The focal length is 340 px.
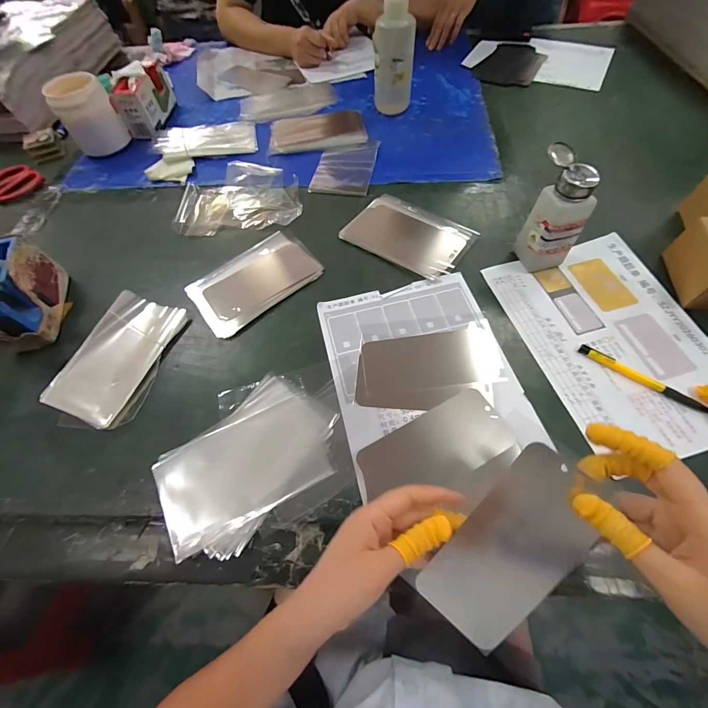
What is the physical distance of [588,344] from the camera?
416mm

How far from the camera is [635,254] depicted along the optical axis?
474 millimetres

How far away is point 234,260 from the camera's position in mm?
508

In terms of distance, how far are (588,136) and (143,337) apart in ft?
2.692

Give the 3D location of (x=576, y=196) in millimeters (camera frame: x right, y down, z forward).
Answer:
(254, -180, 386)

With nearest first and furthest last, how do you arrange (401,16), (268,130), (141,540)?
(141,540) < (401,16) < (268,130)

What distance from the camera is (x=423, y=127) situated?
0.655 meters

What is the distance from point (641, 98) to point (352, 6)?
67.6cm

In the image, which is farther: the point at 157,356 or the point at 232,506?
the point at 157,356

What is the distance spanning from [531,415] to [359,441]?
19.4cm

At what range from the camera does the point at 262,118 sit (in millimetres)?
699

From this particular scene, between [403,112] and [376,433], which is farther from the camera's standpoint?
[403,112]

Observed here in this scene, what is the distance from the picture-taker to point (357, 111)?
0.683 meters

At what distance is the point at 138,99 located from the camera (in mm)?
633

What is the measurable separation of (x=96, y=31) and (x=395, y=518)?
4.254 feet

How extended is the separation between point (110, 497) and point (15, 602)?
115.5cm

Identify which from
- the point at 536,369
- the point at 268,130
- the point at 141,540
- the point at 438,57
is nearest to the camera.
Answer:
the point at 141,540

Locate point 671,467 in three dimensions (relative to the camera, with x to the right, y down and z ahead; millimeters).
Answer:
(206, 73, 219)

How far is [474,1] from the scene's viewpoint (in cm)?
75.4

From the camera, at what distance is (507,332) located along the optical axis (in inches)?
16.82

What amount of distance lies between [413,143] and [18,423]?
29.04 inches

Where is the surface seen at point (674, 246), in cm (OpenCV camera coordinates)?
(42.8, -14.3, 45.2)

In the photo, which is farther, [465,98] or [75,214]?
[465,98]
